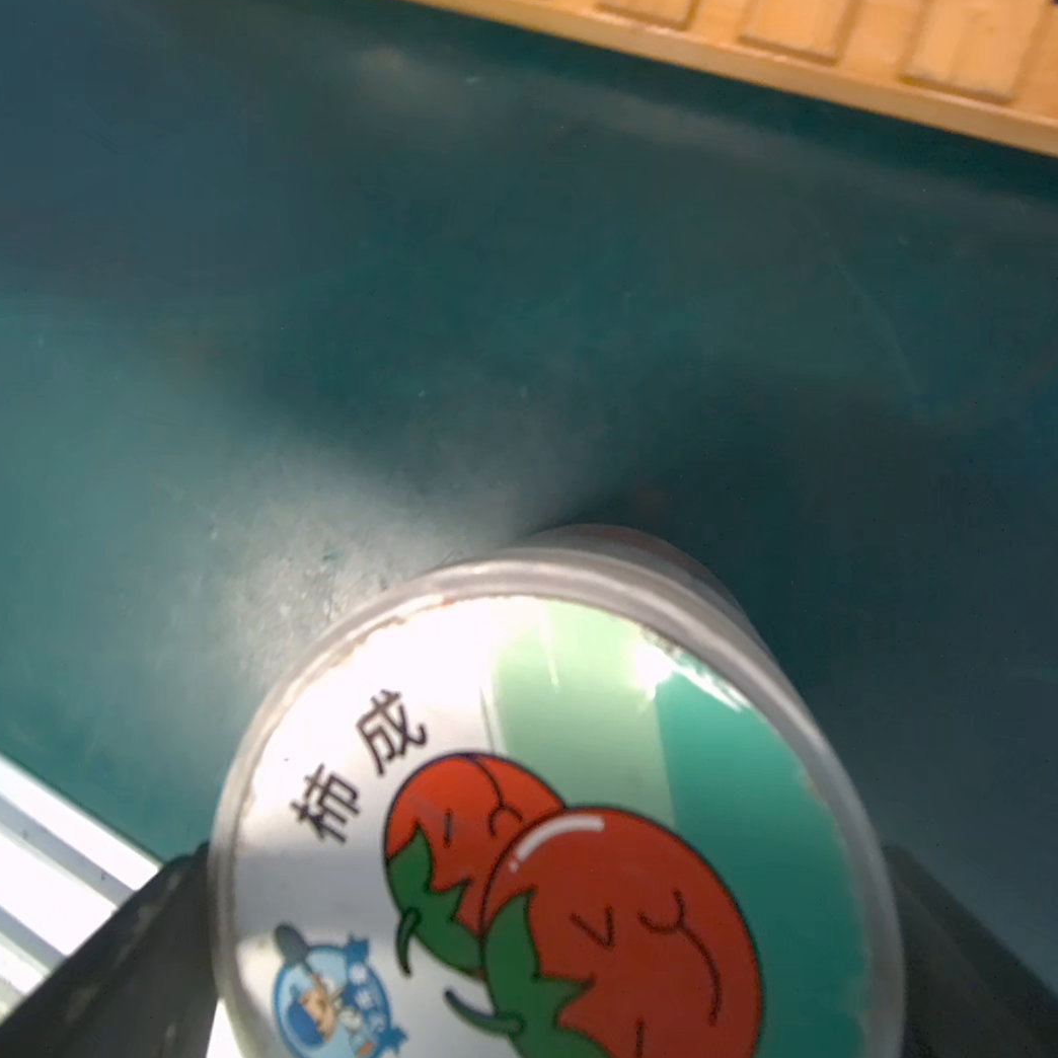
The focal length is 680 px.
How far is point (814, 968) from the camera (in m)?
0.077
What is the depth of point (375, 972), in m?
0.086
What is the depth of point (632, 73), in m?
0.164
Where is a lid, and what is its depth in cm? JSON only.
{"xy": [556, 938], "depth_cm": 8.1}
